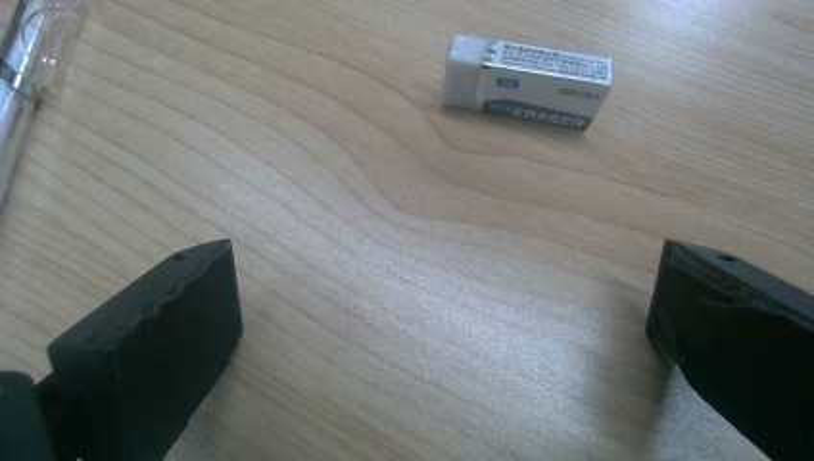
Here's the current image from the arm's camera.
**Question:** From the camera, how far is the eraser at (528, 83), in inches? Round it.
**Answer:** around 4 inches

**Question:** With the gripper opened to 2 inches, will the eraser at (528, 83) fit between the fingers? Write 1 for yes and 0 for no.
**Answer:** 1

